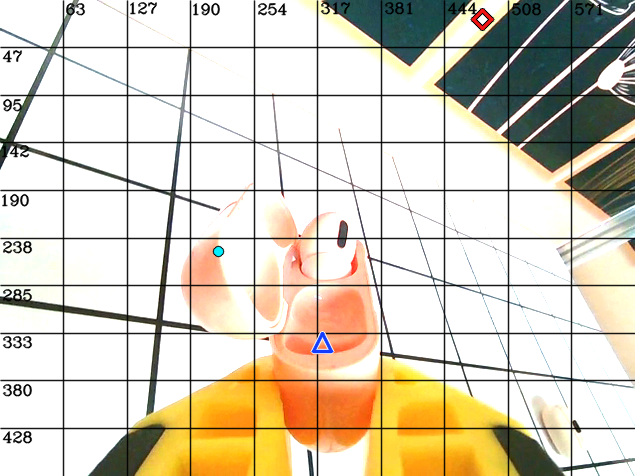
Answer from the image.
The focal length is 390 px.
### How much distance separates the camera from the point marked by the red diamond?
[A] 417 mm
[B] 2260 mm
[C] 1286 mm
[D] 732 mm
A

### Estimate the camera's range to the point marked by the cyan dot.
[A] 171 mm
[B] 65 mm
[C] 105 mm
B

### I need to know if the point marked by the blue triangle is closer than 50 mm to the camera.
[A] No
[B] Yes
A

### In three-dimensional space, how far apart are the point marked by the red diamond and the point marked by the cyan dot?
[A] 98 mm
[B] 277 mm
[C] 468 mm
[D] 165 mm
C

